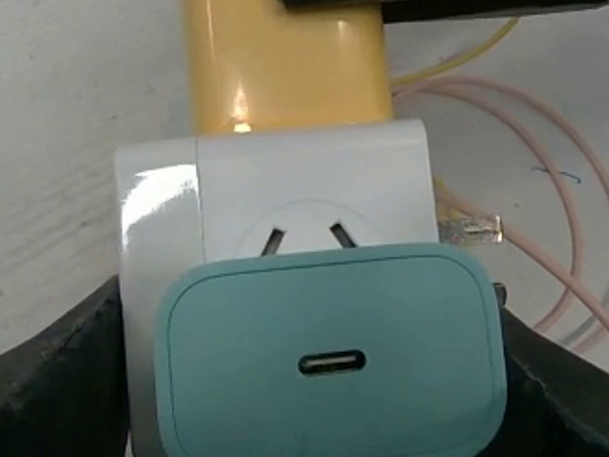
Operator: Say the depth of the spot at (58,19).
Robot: About 24.8 cm
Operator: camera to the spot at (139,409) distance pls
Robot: About 12.6 cm
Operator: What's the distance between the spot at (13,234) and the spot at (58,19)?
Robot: About 7.6 cm
